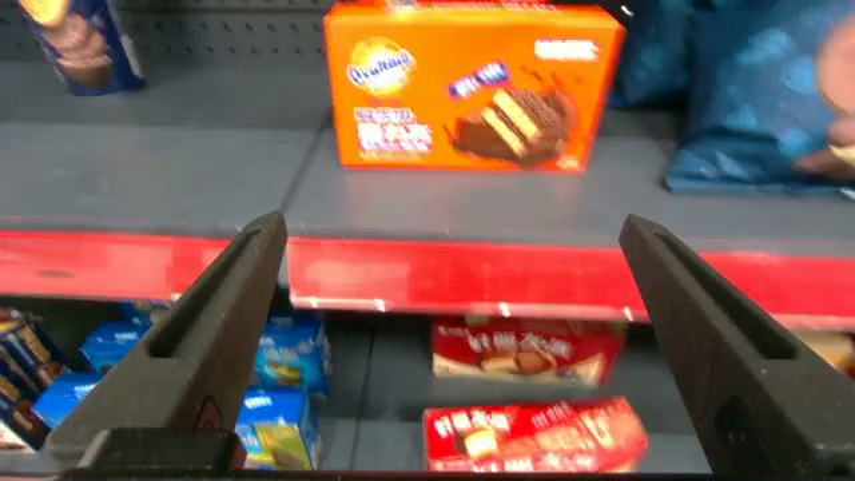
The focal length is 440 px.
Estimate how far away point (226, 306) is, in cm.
8.7
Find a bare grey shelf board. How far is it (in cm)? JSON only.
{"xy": [529, 207], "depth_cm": 29.5}
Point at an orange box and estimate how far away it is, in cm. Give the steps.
Pixel: (470, 80)
Endpoints: (332, 83), (607, 88)
Apparent size = √((607 − 332)² + (88 − 83)²) = 275 px
Physical size ≈ 18.5 cm
Depth = focal length × physical size / apparent size = 440 × 18.5 / 275 = 29.6 cm
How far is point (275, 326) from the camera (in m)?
0.589
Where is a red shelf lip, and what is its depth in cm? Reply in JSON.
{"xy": [500, 279], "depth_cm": 27.2}
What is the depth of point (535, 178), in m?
0.327
